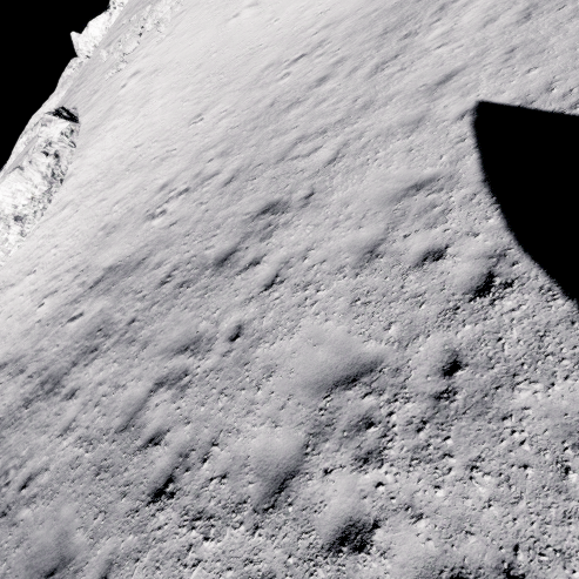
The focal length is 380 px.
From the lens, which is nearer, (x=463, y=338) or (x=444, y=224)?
(x=463, y=338)

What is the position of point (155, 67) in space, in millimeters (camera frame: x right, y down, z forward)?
(-8399, -13954, 22533)

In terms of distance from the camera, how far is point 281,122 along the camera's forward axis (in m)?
12.9

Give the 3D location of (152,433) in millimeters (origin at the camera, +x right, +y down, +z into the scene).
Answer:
(-2565, 2662, 7251)

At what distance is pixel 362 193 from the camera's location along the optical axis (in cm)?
832

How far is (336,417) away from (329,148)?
24.8 ft

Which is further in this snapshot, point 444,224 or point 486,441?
point 444,224

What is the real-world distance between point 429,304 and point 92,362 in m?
8.78

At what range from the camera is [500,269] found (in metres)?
5.43

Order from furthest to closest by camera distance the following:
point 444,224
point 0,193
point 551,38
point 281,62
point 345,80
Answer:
point 0,193
point 281,62
point 345,80
point 551,38
point 444,224

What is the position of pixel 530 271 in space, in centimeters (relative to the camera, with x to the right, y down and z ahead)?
(332, -26, 517)

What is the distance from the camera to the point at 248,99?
1543cm

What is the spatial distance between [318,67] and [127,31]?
22.6 meters

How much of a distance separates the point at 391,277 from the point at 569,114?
438cm

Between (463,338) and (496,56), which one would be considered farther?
(496,56)

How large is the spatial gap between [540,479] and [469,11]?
12.6 m

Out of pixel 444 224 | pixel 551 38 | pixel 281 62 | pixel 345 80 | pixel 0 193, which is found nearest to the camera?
pixel 444 224

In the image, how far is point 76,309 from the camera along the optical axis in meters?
13.0

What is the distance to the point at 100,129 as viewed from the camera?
74.4 ft

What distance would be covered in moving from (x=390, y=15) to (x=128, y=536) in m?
16.8

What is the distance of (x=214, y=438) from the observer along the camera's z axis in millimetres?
6290

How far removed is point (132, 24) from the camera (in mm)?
28829

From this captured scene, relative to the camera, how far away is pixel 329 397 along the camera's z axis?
5.63 meters
